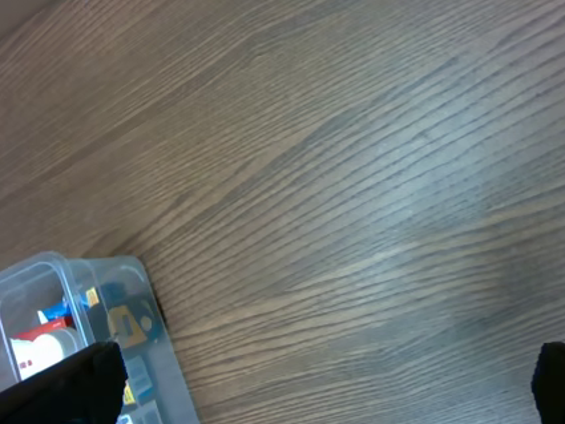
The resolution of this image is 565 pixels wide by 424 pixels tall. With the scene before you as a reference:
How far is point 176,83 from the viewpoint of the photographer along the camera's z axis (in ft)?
1.394

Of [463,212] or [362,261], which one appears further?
[362,261]

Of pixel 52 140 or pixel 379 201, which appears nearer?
pixel 379 201

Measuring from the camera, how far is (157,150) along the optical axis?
0.434 meters

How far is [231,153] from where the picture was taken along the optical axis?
0.403m

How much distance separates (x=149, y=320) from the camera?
0.415 metres

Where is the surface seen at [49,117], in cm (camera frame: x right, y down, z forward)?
(-24.9, -10.2, 48.7)

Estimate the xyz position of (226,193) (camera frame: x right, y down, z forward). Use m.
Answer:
(-0.050, -0.017, 0.405)

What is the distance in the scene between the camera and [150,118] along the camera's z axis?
1.432 feet

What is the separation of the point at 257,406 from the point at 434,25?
360 millimetres

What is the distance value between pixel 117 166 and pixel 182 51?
0.133 metres

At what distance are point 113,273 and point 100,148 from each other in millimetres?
142

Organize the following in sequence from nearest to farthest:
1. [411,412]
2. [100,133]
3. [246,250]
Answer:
1. [411,412]
2. [246,250]
3. [100,133]

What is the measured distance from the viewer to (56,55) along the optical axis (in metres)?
0.483

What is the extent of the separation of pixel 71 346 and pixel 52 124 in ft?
0.780

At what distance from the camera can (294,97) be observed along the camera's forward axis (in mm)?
378

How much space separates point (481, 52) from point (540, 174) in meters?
0.104

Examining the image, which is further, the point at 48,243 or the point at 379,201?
the point at 48,243

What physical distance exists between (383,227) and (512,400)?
164 millimetres

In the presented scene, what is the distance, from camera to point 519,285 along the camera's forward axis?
0.310 meters

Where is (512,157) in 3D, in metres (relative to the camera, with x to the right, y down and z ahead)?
(0.174, -0.041, 0.310)

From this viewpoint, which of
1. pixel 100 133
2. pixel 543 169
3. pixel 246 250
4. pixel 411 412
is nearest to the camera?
pixel 543 169

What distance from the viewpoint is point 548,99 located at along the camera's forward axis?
0.984 ft
